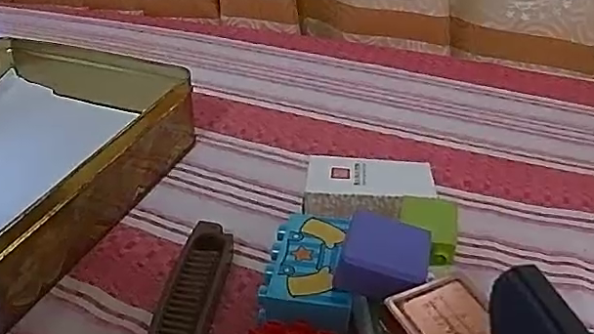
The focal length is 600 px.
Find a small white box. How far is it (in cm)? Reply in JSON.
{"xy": [339, 187], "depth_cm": 33.4}
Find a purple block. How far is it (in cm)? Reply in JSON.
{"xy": [382, 253], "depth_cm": 24.9}
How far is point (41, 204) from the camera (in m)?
0.28
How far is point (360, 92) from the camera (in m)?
0.50
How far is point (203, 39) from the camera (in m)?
0.62
